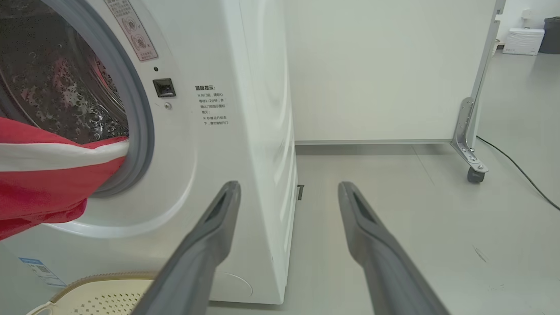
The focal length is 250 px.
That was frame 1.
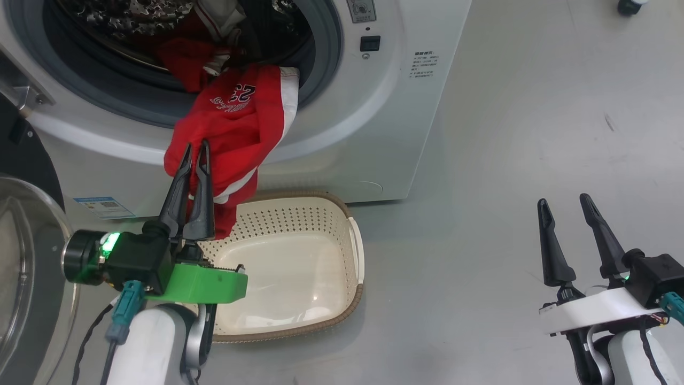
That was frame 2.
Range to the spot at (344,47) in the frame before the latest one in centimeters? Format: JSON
{"estimate_cm": 79.5}
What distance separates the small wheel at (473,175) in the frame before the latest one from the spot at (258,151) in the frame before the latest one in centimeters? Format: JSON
{"estimate_cm": 77.6}
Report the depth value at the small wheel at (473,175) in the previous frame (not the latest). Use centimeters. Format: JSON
{"estimate_cm": 77.0}
